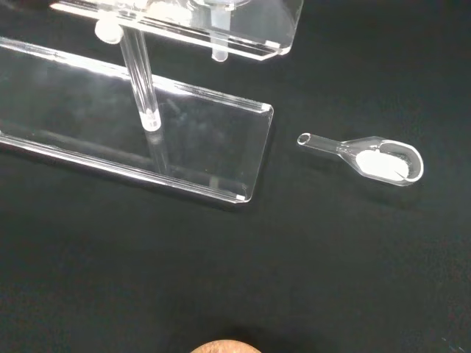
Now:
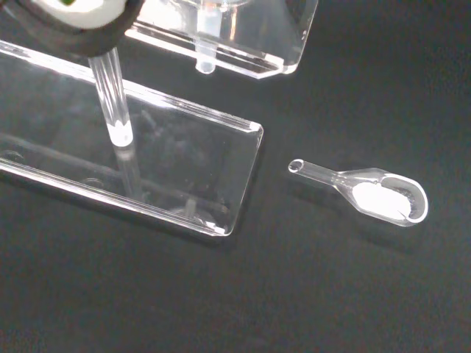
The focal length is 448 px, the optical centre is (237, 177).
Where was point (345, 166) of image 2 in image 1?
[348, 136]
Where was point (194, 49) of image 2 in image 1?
[210, 41]
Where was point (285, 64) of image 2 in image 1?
[281, 47]
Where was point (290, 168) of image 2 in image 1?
[299, 141]
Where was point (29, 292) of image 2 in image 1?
[84, 255]
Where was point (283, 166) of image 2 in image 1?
[293, 140]
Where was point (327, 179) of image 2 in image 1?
[332, 148]
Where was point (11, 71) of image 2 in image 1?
[53, 73]
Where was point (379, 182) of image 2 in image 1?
[377, 148]
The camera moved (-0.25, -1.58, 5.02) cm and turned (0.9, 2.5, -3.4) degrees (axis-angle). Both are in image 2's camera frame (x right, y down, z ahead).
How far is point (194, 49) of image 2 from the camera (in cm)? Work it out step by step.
Same point in image 1: (210, 41)
Lens distortion: small
With the camera's turn undone = (210, 41) rotated by (-0.9, -2.5, 3.4) degrees = (198, 46)
Shift in x = 198 - 194 = 4 px, too small to triangulate
Depth ~ 16.6 cm
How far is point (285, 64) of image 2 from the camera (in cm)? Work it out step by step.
Same point in image 1: (281, 47)
Lens distortion: small
With the camera's turn undone = (281, 47) rotated by (-0.9, -2.5, 3.4) degrees = (269, 57)
Shift in x = 269 - 285 = -16 px
Pixels from centre = 269 - 237 = 32 px
Depth = (focal length * move right - pixels from centre * move ahead) / shift = (448 * (-0.25) - 32 * 5.02) / (-16) = (-112 - 160.64) / (-16) = -272.64 / (-16) = 17.0 cm
